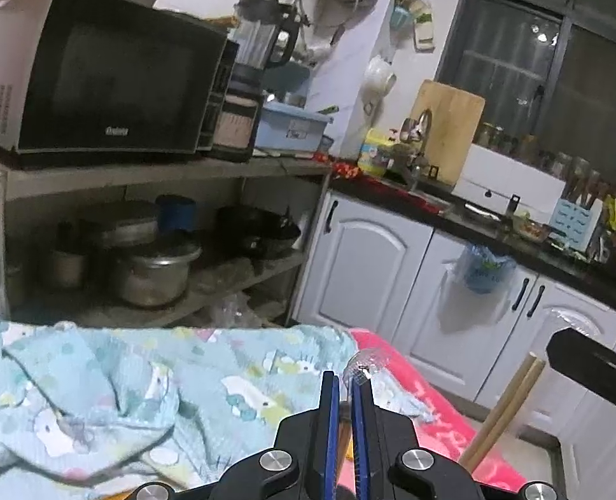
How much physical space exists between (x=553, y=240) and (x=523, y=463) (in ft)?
3.146

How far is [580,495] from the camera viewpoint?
0.857 m

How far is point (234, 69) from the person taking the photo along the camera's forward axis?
86.6 centimetres

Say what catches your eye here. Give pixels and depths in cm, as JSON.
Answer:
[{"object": "crumpled light blue cloth", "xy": [72, 397], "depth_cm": 34.5}]

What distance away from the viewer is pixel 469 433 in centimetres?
51.5

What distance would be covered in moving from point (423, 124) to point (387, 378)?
1193 mm

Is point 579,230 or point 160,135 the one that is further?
point 579,230

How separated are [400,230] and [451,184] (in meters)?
0.571

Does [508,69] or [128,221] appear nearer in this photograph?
[128,221]

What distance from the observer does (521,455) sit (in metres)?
1.207

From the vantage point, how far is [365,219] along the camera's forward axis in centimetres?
142.4

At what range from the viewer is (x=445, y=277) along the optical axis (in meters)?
1.330

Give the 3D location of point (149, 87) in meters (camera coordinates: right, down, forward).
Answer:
(-0.278, -0.288, 0.606)

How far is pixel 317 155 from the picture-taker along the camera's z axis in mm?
1449

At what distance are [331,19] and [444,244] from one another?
1066mm

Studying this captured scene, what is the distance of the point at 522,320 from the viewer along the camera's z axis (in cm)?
122.8

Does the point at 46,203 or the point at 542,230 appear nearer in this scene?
the point at 46,203

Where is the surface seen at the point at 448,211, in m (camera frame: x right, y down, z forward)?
(0.525, -0.152, 1.407)
